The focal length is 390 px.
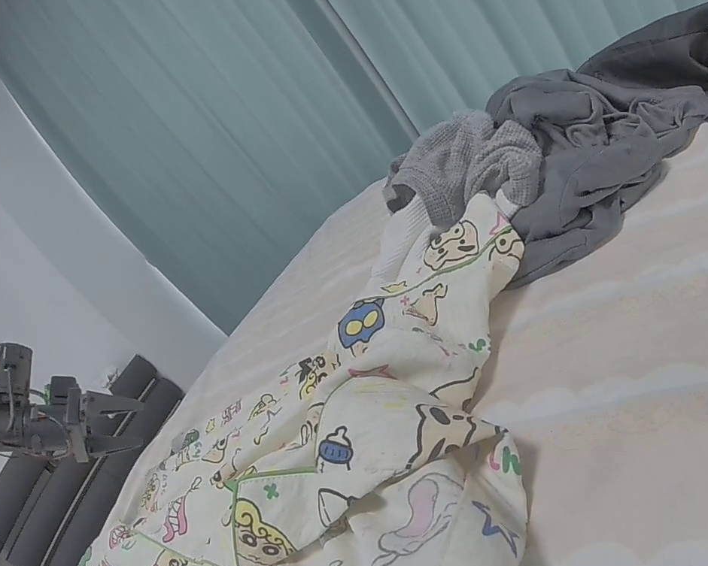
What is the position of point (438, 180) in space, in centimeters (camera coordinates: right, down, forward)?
(6.3, -8.3, 31.4)

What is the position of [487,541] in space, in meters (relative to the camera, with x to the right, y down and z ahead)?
(0.037, 0.077, 0.094)

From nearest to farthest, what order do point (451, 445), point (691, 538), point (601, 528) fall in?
point (691, 538), point (601, 528), point (451, 445)

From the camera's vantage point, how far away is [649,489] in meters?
0.09

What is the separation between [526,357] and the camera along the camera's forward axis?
0.19 meters

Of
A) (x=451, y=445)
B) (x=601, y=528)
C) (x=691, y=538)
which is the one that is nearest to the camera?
(x=691, y=538)

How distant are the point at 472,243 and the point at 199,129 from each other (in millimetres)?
1805

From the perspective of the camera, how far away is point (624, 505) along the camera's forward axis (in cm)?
9.1

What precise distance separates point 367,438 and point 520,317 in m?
0.12

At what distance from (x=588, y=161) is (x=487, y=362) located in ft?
0.51

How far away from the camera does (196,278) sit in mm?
2315

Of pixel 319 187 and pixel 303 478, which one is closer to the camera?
pixel 303 478

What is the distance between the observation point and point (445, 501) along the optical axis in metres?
0.11

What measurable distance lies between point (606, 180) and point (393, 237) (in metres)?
0.19

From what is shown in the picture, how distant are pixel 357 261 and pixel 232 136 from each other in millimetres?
1394

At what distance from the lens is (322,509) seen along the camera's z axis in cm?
15.8

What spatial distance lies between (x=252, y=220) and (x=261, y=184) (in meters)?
0.20

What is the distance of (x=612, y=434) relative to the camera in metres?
0.12

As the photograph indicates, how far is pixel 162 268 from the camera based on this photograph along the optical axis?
2.35 metres

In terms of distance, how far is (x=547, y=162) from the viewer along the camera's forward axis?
263 mm

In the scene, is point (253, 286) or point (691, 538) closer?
point (691, 538)

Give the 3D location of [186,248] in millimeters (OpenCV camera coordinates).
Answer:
(-915, -213, 2205)

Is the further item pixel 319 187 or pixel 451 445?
pixel 319 187
